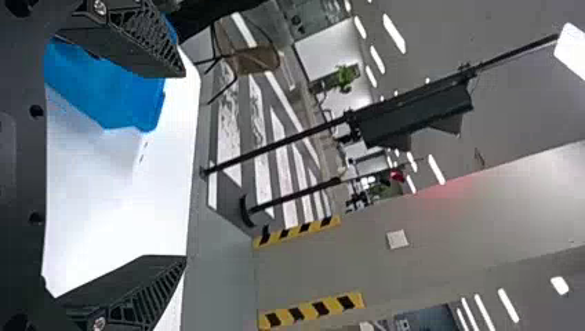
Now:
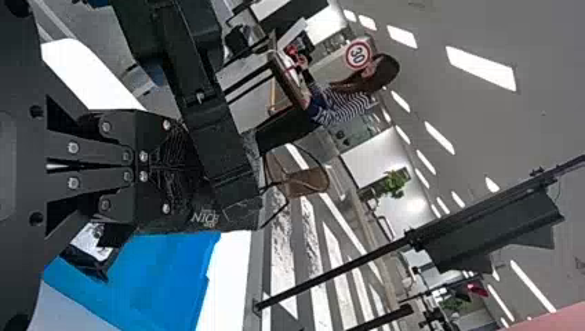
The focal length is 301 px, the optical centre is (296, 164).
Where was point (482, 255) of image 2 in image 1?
[404, 136]
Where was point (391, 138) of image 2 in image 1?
[347, 30]
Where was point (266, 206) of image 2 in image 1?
[214, 83]
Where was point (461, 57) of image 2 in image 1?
out of view
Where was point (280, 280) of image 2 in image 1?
[227, 153]
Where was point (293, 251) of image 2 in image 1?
[239, 130]
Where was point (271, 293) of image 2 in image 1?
[217, 161]
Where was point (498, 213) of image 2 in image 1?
[424, 101]
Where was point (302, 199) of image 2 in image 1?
[251, 79]
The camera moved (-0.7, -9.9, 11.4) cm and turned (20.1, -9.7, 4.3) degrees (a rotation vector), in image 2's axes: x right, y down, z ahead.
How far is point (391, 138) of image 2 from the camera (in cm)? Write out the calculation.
Same point in image 1: (347, 30)
Lens distortion: small
With the camera's turn undone = (347, 30) rotated by (-20.1, 9.7, -4.3) degrees = (389, 136)
Shift in x = 389 − 391 = -2 px, too small to triangulate
Depth by eye ≈ 710.9 cm
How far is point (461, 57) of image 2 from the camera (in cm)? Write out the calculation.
Same point in image 1: out of view, so can't triangulate
Depth by eye ≈ 365.1 cm
